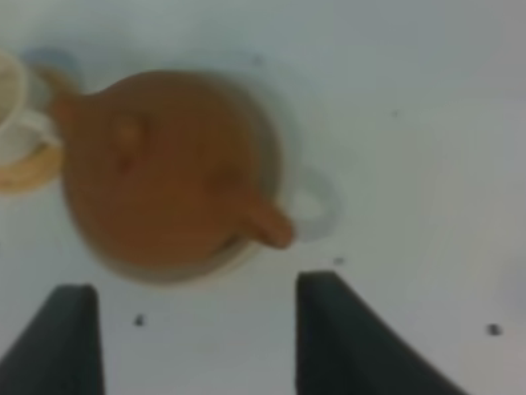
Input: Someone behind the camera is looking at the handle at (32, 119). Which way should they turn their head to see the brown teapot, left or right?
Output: Right.
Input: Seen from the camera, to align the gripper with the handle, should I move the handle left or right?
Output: Right.
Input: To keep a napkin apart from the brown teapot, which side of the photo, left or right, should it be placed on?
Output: Right.
